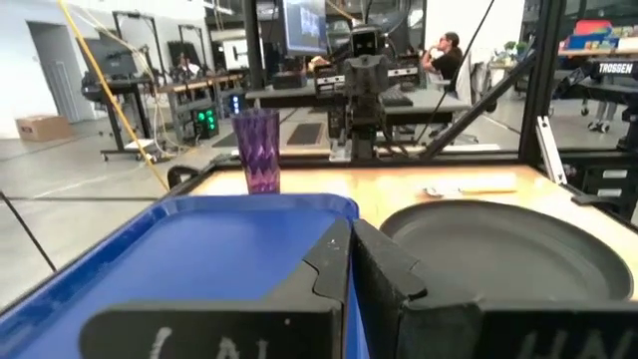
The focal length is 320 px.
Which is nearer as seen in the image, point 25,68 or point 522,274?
point 522,274

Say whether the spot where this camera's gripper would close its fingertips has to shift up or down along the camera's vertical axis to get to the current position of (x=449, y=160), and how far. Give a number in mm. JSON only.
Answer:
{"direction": "up", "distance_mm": 71}

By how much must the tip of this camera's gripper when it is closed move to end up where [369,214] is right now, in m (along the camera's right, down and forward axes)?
(0.069, 0.034, 0.424)

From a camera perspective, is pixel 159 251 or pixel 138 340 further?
pixel 159 251

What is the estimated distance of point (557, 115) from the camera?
5.012 meters

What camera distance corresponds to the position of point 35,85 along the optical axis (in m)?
5.541

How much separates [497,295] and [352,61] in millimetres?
404

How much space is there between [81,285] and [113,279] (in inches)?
1.32

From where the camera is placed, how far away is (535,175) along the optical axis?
2.144 ft

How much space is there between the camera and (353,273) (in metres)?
0.098

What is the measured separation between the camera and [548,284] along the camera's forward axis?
1.140ft

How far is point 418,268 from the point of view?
71mm

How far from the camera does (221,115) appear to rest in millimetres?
5979

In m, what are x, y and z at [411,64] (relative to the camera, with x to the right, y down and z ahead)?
(0.153, -0.202, 0.549)

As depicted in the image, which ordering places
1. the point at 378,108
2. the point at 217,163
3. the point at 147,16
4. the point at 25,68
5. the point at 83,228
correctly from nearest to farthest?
the point at 378,108
the point at 217,163
the point at 83,228
the point at 147,16
the point at 25,68

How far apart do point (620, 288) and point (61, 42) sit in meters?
7.781

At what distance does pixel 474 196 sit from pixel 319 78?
0.345 metres

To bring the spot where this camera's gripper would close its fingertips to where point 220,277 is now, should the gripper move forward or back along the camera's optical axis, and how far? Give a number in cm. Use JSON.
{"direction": "forward", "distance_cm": 28.5}

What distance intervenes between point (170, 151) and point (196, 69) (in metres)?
1.562

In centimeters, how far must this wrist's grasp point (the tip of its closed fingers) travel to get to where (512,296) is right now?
31.0

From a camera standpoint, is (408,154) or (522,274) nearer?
(522,274)

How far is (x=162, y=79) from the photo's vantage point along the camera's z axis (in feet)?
15.696

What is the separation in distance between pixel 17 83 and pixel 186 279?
7.200 metres

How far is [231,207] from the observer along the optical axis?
1.894 ft

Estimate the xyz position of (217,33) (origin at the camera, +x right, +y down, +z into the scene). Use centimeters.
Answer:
(-179.8, -258.9, 556.1)

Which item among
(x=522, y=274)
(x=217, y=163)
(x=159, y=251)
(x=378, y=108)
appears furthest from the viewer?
(x=217, y=163)

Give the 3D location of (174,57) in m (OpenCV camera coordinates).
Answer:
(-2.305, -1.972, 5.040)
